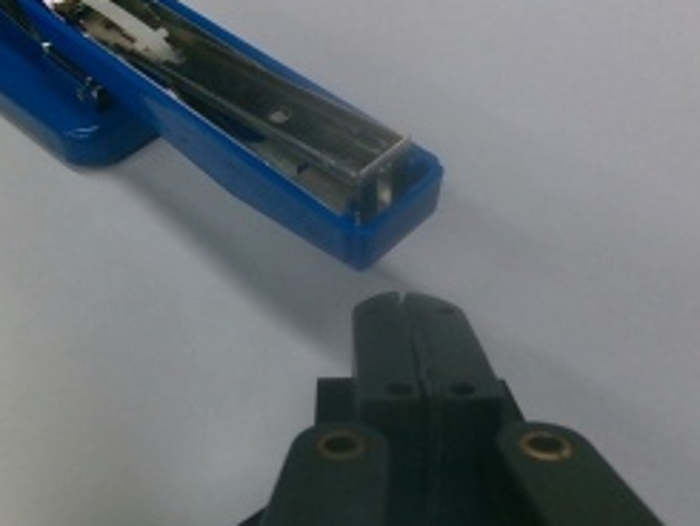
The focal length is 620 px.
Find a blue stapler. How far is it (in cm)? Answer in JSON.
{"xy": [81, 50], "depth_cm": 14.1}
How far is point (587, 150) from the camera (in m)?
0.17
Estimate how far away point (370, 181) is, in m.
0.11
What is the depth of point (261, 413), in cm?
12.5
